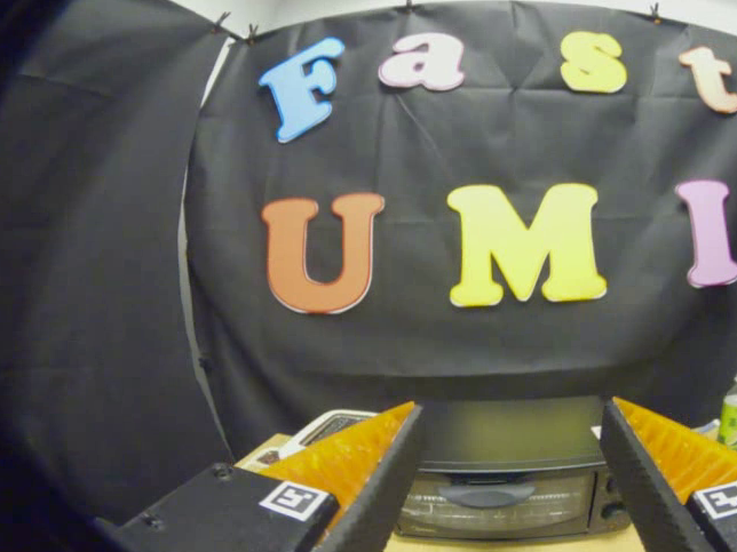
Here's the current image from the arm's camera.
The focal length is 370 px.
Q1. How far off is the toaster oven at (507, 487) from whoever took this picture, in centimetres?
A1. around 33.2cm

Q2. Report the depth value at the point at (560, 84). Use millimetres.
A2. around 732mm

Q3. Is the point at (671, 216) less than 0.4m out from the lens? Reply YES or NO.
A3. NO

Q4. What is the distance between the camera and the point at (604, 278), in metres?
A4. around 0.685m

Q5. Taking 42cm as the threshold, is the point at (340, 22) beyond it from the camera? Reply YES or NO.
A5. YES

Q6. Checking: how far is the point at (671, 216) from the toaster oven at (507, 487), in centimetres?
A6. around 77.4cm

